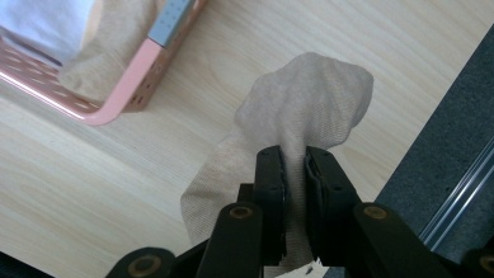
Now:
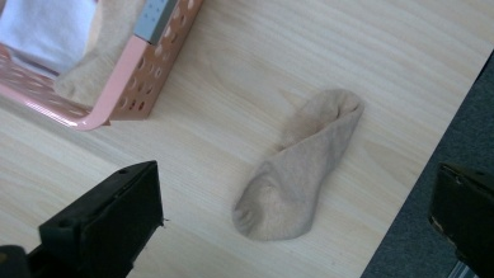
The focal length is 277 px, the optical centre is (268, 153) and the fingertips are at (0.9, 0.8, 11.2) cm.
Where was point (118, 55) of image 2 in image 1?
[129, 55]
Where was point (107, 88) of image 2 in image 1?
[118, 87]
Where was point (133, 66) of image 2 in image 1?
[147, 68]
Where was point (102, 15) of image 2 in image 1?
[102, 4]
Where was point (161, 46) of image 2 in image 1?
[170, 48]
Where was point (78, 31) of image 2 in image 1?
[76, 17]
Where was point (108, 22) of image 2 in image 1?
[109, 11]
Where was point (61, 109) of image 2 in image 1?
[67, 101]
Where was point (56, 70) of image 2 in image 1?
[53, 56]
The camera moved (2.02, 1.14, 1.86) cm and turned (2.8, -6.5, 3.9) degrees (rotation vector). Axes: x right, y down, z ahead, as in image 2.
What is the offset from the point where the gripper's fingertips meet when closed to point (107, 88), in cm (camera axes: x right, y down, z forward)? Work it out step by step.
In image 1: (118, 87)
Lens distortion: small
Without the rotation = (118, 87) rotated by (-2.8, 6.5, -3.9) degrees = (154, 113)
Shift in x = 154 - 107 = 47 px
Pixels from centre = 154 - 268 = -114 px
Depth = (focal length * move right - pixels from centre * move ahead) / shift = (277 * 2.02 - (-114) * 1.86) / 47 = (559.54 - (-212.04)) / 47 = 771.58 / 47 = 16.4 cm
Right of the camera = (x - centre x) * depth / focal length = (107 - 268) * 16.4 / 277 = -9.5 cm
Down from the camera = (y - centre y) * depth / focal length = (88 - 153) * 16.4 / 277 = -3.8 cm
From the fingertips = (right, down, depth) - fingertips = (-9.5, -3.8, 16.4) - (0.9, 0.8, 11.2) = (-10.4, -4.6, 5.2) cm
Would closing now pinch that exact spot? no
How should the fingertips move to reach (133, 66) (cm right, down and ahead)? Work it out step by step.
In image 1: (147, 68)
Lens distortion: small
Without the rotation = (147, 68) rotated by (-2.8, 6.5, -3.9) degrees = (179, 93)
Shift in x = 179 - 133 = 46 px
Pixels from centre = 179 - 268 = -89 px
Depth = (focal length * move right - pixels from centre * move ahead) / shift = (277 * 2.02 - (-89) * 1.86) / 46 = (559.54 - (-165.54)) / 46 = 725.08 / 46 = 15.8 cm
Right of the camera = (x - centre x) * depth / focal length = (133 - 268) * 15.8 / 277 = -7.7 cm
Down from the camera = (y - centre y) * depth / focal length = (66 - 153) * 15.8 / 277 = -5.0 cm
From the fingertips = (right, down, depth) - fingertips = (-7.7, -5.0, 15.8) - (0.9, 0.8, 11.2) = (-8.6, -5.8, 4.6) cm
Would closing now pinch that exact spot? no
